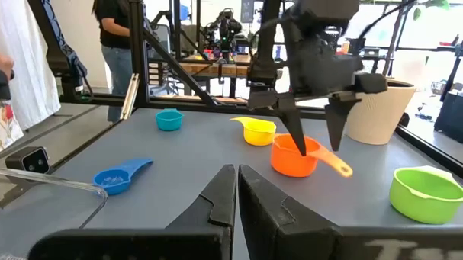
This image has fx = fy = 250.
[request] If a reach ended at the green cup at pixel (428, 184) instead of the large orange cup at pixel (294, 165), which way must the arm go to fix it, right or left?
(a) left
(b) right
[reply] (a)
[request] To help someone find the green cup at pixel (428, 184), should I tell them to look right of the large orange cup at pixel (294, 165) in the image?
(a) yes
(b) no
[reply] (a)
